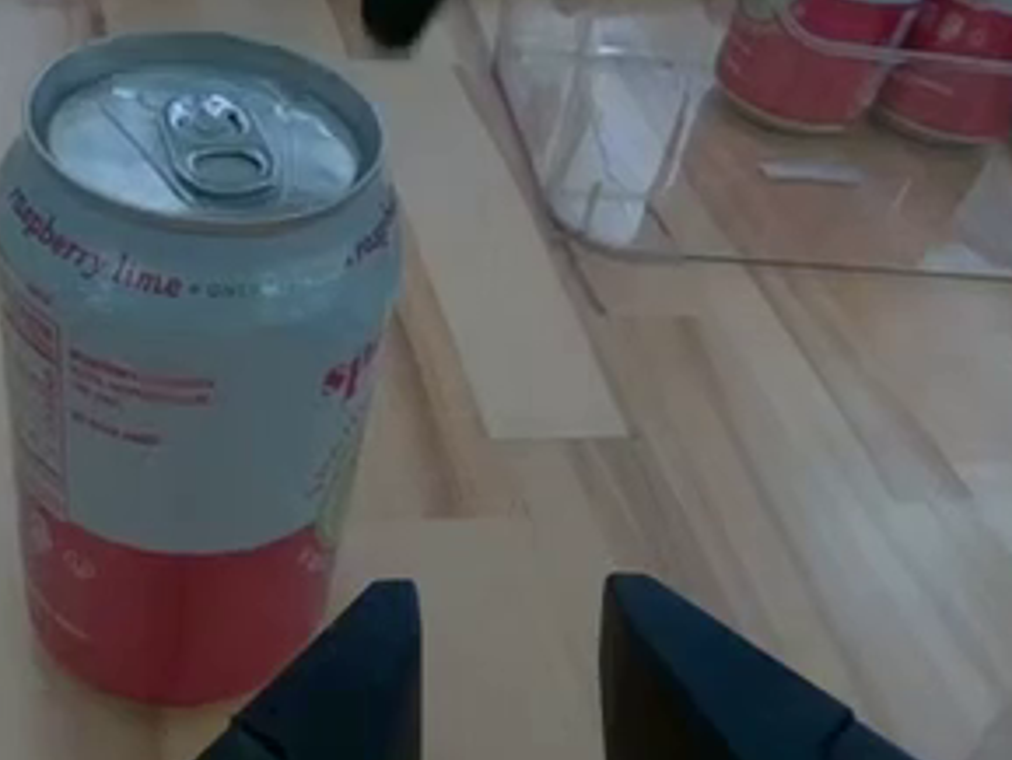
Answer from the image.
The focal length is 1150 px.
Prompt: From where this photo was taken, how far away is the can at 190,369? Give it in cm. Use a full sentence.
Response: The can at 190,369 sits 16.9 centimeters from the camera.

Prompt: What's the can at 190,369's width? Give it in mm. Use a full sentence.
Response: The width of the can at 190,369 is 60 millimeters.

